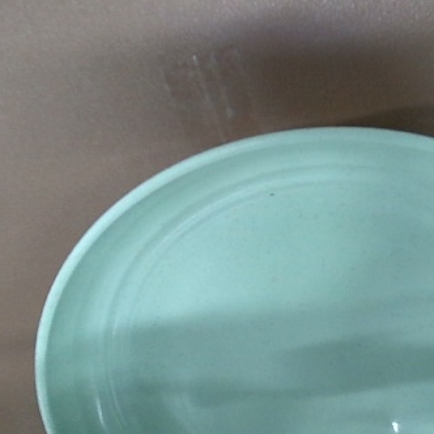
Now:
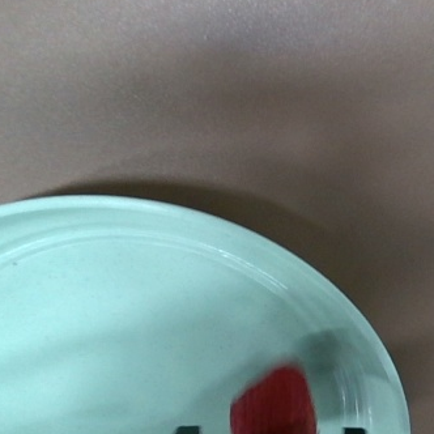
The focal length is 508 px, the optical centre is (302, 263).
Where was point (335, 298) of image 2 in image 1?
out of view
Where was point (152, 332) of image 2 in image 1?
[381, 296]
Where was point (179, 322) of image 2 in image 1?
[414, 291]
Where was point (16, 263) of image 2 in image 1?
[274, 193]
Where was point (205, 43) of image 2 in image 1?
out of view
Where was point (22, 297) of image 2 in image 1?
[265, 231]
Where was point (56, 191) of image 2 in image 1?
[333, 126]
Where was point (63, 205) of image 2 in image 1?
[370, 141]
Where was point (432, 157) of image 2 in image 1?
out of view
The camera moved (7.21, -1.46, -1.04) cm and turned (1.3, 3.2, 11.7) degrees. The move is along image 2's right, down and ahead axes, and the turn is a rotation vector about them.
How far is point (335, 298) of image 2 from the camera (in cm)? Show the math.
Match in image 1: out of view, so can't triangulate
Depth by eye ≈ 16.0 cm
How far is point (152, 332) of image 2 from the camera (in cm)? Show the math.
Match in image 1: (381, 296)
Lens distortion: small
Corrected for the turn = (381, 296) rotated by (-1.3, -3.2, -11.7) degrees = (359, 293)
Shift in x = 359 - 152 = 207 px
Pixels from centre = 359 - 302 = 57 px
Depth = (focal length * move right - pixels from centre * move ahead) / shift = (508 * 7.21 - 57 * (-1.04)) / 207 = (3662.68 - (-59.28)) / 207 = 3721.96 / 207 = 18.0 cm
